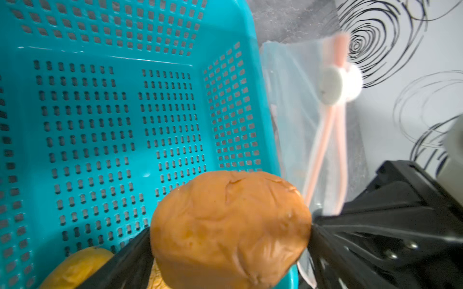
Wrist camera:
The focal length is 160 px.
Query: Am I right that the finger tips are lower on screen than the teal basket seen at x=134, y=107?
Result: yes
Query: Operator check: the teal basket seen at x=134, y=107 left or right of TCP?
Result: left
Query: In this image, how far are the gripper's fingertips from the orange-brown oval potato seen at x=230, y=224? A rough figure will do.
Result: 3 centimeters
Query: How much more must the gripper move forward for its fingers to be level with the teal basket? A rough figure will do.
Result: 14 centimeters
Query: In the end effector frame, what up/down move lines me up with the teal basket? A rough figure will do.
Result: up: 3 centimeters
